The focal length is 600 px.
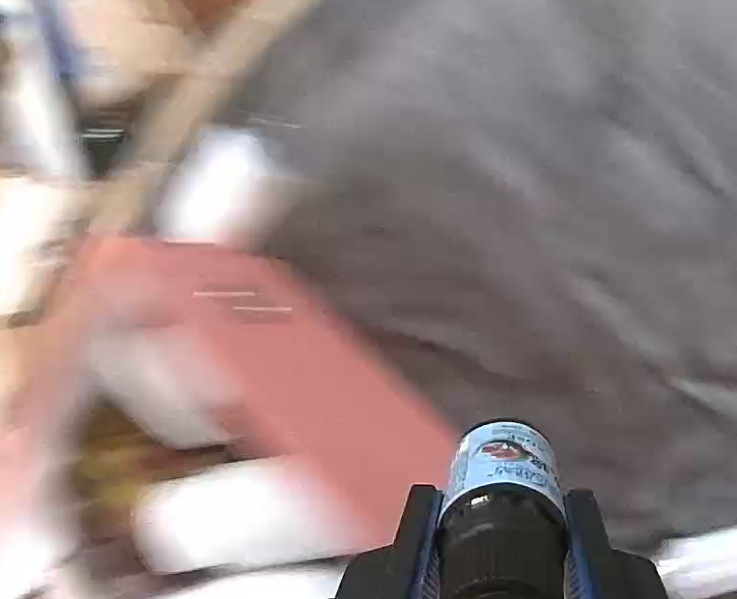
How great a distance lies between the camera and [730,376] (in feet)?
0.843

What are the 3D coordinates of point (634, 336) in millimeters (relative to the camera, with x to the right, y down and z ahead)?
(134, 18, 281)

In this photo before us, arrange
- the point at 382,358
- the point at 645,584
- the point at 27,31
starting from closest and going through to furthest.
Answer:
the point at 645,584, the point at 382,358, the point at 27,31

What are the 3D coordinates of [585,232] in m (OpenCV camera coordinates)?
(0.111, -0.036, 0.293)

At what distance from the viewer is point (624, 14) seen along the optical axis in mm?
283

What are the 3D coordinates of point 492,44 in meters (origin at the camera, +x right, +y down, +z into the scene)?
(0.066, -0.150, 0.320)

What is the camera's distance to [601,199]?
0.289 metres

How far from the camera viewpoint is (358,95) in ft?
1.187

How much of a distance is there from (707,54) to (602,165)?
8.8 cm

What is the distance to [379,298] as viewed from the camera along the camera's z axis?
1.135 feet

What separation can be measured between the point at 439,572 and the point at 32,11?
33.65 inches

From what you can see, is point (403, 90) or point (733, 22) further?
point (403, 90)

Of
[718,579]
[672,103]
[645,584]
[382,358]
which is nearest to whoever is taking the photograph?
[645,584]

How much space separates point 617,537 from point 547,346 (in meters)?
0.113

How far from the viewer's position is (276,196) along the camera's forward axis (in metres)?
0.390

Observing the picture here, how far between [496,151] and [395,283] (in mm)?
94

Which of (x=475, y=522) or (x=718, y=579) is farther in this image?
(x=718, y=579)

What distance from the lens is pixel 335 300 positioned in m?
0.360

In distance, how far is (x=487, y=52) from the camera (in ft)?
1.054

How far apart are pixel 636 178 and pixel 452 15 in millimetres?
152

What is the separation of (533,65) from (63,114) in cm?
52.8

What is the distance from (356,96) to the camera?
363 millimetres

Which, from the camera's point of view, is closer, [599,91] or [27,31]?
[599,91]
